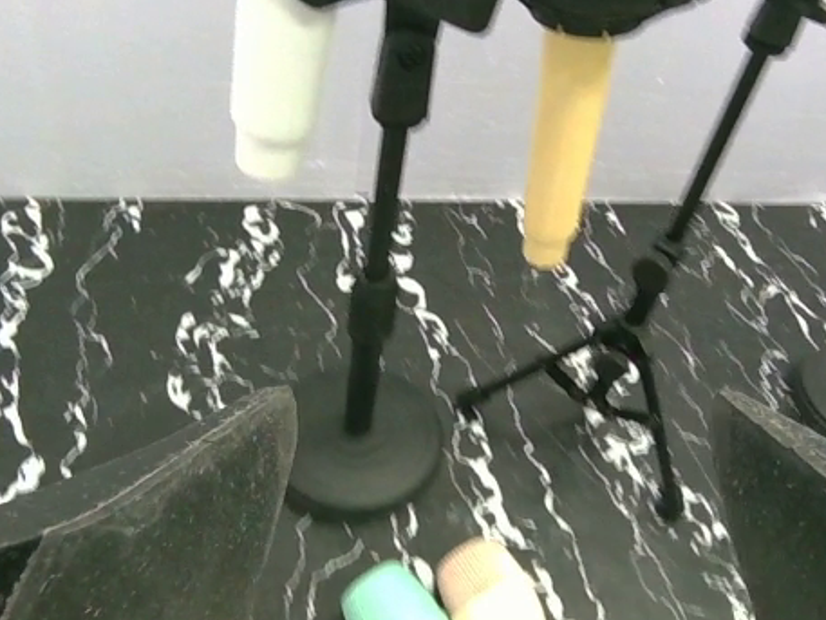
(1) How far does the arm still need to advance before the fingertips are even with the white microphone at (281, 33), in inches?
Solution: The white microphone at (281, 33) is 5.5 inches ahead.
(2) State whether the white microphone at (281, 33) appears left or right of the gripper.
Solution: For the white microphone at (281, 33), it's left.
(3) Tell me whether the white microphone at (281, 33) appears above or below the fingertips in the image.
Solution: In the image, the white microphone at (281, 33) is above the fingertips.
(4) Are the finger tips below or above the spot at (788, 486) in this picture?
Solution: The finger tips appear above the spot at (788, 486) in the picture.
